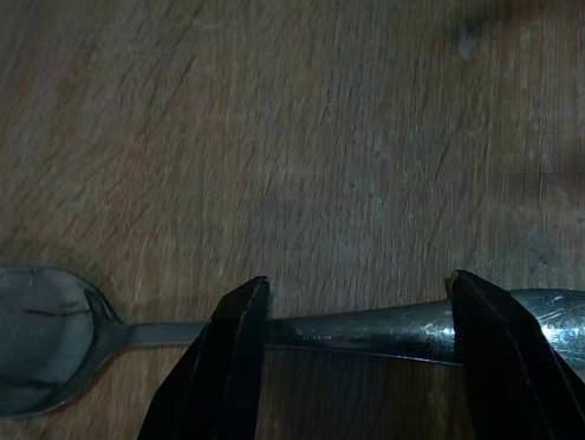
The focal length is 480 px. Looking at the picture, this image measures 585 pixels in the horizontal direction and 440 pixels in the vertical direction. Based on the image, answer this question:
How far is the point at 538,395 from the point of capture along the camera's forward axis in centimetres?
6.8

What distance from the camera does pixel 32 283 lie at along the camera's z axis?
0.136 meters

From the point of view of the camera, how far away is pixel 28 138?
0.161m

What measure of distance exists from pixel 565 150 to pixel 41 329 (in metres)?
0.141

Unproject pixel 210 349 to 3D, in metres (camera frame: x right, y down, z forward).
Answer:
(-0.014, 0.023, 0.084)

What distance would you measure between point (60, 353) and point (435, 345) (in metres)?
0.096

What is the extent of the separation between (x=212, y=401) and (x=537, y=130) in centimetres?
9.8

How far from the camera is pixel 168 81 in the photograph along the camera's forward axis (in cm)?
15.3

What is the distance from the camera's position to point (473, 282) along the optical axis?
10.1cm

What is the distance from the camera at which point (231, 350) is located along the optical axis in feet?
0.274

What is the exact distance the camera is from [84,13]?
0.568ft

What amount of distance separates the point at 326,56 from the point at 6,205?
10.9cm

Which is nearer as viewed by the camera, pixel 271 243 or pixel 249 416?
pixel 249 416

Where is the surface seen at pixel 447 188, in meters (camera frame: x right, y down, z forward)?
(0.038, -0.008, 0.119)

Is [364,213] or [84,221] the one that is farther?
[84,221]

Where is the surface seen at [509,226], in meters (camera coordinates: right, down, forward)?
(0.051, 0.002, 0.112)

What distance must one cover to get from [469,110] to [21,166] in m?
0.138

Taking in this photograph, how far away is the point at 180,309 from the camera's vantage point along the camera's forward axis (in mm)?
128

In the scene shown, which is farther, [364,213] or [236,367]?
[364,213]

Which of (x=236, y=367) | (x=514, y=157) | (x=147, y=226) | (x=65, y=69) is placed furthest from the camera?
(x=65, y=69)

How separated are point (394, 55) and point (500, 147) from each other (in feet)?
0.132

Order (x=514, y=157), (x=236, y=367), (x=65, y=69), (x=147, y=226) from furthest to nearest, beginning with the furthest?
(x=65, y=69)
(x=147, y=226)
(x=514, y=157)
(x=236, y=367)

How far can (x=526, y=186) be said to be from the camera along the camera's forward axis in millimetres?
114
